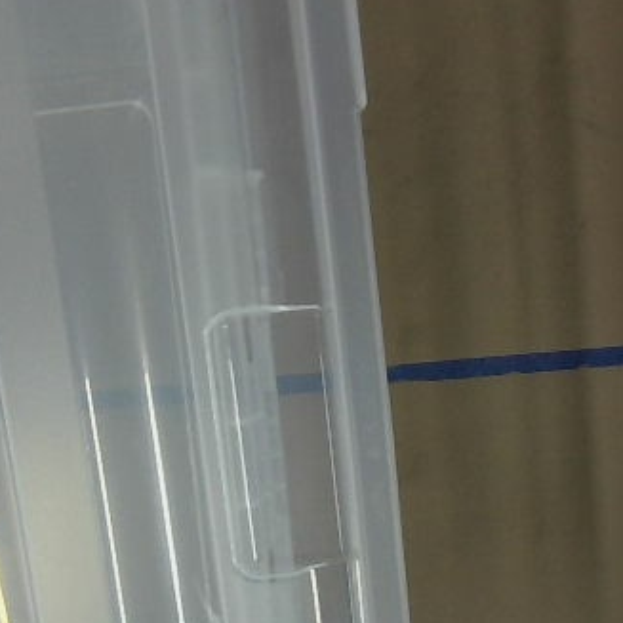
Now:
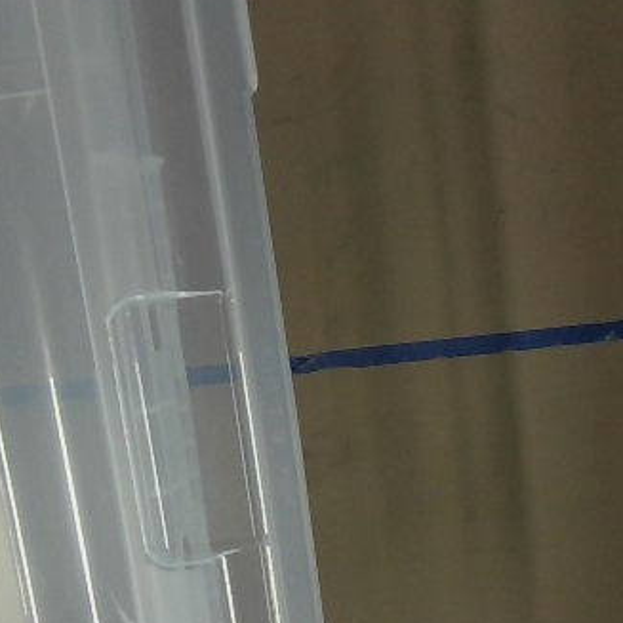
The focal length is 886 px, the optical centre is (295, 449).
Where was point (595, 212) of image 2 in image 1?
out of view
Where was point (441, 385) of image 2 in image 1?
[519, 401]
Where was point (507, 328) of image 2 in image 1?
[584, 345]
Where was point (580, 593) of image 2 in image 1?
out of view
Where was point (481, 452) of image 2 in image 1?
[557, 468]
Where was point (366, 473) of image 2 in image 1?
[442, 486]
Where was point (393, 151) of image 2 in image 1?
[479, 168]
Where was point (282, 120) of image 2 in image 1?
[371, 136]
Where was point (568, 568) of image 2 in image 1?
out of view
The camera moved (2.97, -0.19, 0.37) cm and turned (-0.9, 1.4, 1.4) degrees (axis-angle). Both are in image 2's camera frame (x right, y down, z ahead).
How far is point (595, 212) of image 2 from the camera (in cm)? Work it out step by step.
In image 1: out of view, so can't triangulate
Depth by eye ≈ 44.7 cm
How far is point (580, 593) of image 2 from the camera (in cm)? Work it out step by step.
In image 1: out of view, so can't triangulate
Depth by eye ≈ 48.4 cm
